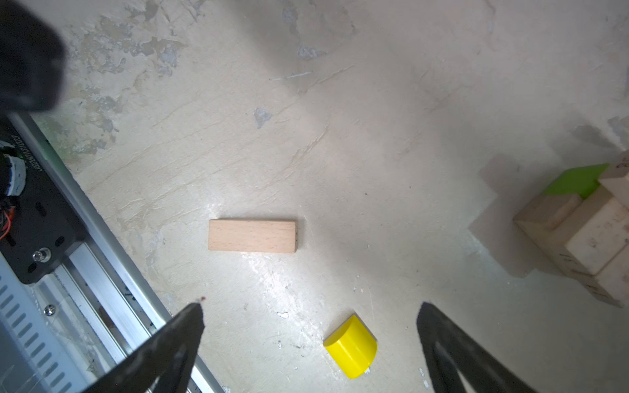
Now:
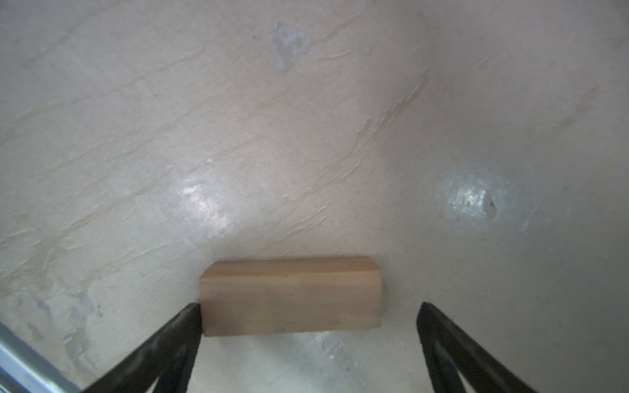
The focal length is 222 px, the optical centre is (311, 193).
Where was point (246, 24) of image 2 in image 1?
[242, 108]
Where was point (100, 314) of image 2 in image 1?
[164, 243]
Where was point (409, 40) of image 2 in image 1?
[317, 112]
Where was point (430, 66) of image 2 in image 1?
[329, 124]
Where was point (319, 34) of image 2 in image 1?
[275, 111]
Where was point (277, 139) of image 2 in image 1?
[253, 159]
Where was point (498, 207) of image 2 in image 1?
[370, 196]
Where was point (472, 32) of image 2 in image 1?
[349, 108]
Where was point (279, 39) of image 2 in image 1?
[257, 114]
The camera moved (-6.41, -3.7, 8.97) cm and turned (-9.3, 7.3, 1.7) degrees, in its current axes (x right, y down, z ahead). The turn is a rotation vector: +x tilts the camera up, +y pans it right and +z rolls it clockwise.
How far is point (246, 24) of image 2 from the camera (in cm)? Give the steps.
Match in image 1: (242, 108)
Lens distortion: small, but non-square pixels can throw off triangulation
Estimated depth: about 9.3 cm
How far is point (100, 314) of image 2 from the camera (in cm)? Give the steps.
Match in image 1: (164, 243)
Lens distortion: small, but non-square pixels can throw off triangulation
Estimated depth: about 10.3 cm
